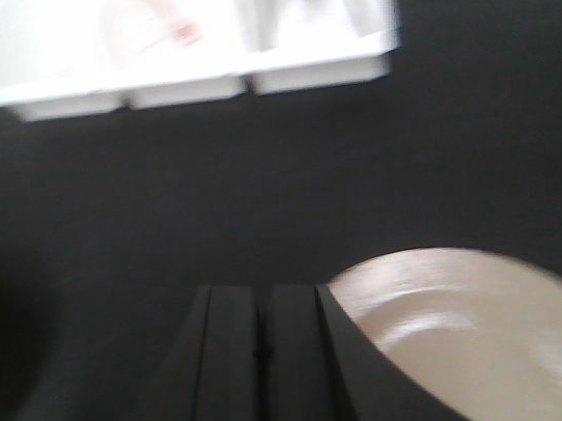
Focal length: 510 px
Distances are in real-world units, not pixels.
Please give distance of point [499, 269] from point [9, 190]. -> 20.6 inches.
How far away does point [9, 190] sit from the point where this was shot? -> 23.2 inches.
Is point [283, 146] set back farther from the camera than point [161, 398]? Answer yes or no. -> Yes.
Quick one: depth of point [499, 269]? -> 13.6 inches.
Tell me the distance from the camera to point [149, 242]. -> 19.4 inches.
